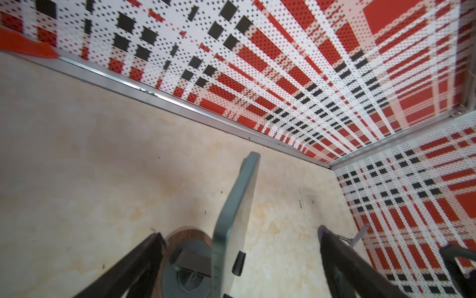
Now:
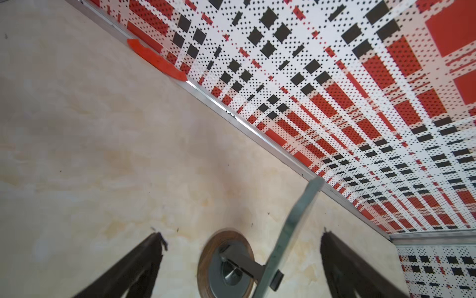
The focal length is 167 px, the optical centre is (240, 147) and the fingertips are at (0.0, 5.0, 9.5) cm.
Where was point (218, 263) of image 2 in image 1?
[173, 274]
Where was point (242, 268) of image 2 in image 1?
[198, 272]
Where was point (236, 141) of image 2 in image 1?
[162, 126]
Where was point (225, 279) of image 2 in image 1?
[184, 286]
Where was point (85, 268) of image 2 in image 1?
out of view
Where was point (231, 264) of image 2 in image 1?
[187, 271]
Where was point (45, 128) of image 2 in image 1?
out of view
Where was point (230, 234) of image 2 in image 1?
[181, 236]
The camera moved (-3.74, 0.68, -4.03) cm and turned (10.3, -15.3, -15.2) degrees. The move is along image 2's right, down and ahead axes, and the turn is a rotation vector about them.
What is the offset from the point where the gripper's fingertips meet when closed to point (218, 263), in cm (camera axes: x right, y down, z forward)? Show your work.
Same point in image 1: (173, 274)
Lens distortion: small
Without the rotation = (173, 274) rotated by (-10.3, 15.3, 15.2) degrees = (179, 293)
Parallax in x = 179 - 218 = -39 px
Pixels from centre = 179 - 240 = -61 px
Depth = (focal length * move right - pixels from centre * move ahead) / parallax = (167 * (-3.74) - (-61) * (-4.03)) / (-39) = (-624.58 - 245.83) / (-39) = -870.41 / (-39) = 22.3 cm
Right of the camera: about -2.9 cm
Down from the camera: about 14.5 cm
Offset = (right, down, depth) - fingertips = (-2.9, 14.5, 22.3) - (0.0, 5.0, 9.5) = (-2.9, 9.5, 12.8) cm
Would closing now pinch that exact spot? no
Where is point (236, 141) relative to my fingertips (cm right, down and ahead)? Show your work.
Same point in image 1: (162, 126)
Lens distortion: small
Without the rotation = (162, 126) rotated by (-10.3, 15.3, 15.2) degrees = (215, 144)
Parallax in x = 215 - 236 = -21 px
Pixels from centre = 215 - 240 = -25 px
Depth = (focal length * move right - pixels from centre * move ahead) / parallax = (167 * (-3.74) - (-25) * (-4.03)) / (-21) = (-624.58 - 100.75) / (-21) = -725.33 / (-21) = 34.5 cm
Right of the camera: about -0.8 cm
Down from the camera: about -1.0 cm
Offset = (right, down, depth) - fingertips = (-0.8, -1.0, 34.5) - (0.0, 5.0, 9.5) = (-0.8, -6.0, 25.0) cm
Would closing now pinch that exact spot? no
